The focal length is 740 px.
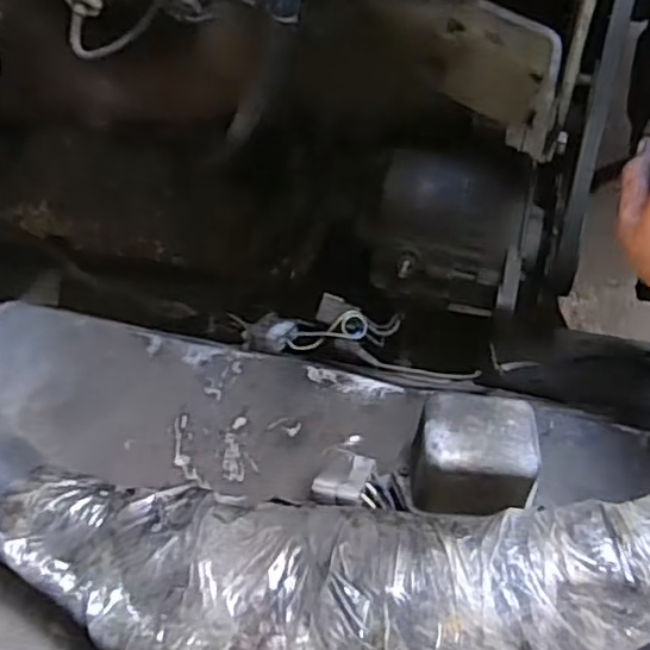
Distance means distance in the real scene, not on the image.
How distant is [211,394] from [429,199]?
207mm

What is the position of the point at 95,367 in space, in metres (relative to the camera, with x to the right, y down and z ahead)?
(-0.142, 0.030, 0.514)

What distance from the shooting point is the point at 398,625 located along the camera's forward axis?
0.997 feet

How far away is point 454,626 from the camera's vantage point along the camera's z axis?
0.301 m

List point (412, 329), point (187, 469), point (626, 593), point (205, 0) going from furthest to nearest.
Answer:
1. point (412, 329)
2. point (187, 469)
3. point (205, 0)
4. point (626, 593)

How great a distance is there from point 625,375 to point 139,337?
380 mm

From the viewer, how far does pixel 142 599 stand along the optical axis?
0.335 m

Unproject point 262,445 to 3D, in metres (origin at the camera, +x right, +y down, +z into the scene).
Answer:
(-0.035, 0.077, 0.472)

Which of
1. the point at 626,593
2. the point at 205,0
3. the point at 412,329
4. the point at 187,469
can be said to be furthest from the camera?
the point at 412,329

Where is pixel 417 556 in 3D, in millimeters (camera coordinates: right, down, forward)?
(42, 103, 318)

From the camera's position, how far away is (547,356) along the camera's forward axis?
1.924 ft

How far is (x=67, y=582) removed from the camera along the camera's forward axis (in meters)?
0.352

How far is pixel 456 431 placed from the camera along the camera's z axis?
0.383 meters

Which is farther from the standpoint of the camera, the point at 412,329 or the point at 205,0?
the point at 412,329

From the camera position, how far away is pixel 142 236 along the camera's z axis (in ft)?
4.631

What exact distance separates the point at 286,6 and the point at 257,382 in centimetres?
23.0

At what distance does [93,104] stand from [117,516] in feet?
0.920

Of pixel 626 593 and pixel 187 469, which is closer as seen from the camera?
pixel 626 593

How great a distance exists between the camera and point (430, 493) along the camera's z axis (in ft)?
1.293

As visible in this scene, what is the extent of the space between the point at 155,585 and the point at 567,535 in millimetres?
182

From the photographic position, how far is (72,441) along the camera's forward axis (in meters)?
0.469
